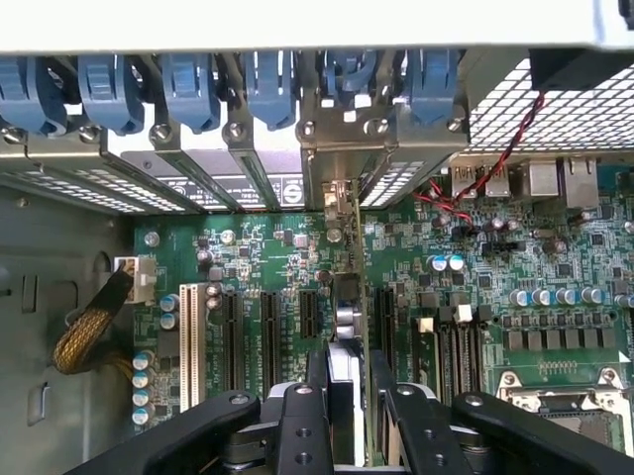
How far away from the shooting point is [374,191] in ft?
0.535

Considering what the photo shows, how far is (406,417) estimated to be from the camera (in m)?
0.091

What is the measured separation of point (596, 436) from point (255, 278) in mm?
203

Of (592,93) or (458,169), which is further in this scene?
(458,169)

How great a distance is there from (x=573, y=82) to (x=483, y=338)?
15.6 centimetres

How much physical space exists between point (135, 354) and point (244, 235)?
0.087m

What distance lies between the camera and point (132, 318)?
209mm

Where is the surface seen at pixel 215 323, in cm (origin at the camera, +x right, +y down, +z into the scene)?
(-5.4, 4.4, 21.0)

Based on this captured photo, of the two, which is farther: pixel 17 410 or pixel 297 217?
pixel 297 217

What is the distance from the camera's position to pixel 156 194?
16.4cm

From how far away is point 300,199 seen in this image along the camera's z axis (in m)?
0.185

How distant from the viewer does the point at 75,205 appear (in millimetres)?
172

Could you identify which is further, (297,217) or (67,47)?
(297,217)

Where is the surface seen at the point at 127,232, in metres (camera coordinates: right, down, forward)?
(-0.105, -0.006, 0.215)

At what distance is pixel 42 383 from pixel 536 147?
234 millimetres

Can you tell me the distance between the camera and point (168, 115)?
10.6 centimetres

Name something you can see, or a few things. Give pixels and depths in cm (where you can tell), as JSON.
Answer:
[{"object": "red-and-black wire", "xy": [511, 146]}, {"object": "gpu", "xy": [347, 327]}, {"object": "green motherboard", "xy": [475, 267], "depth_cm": 21.6}]

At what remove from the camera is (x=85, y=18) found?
0.212 ft
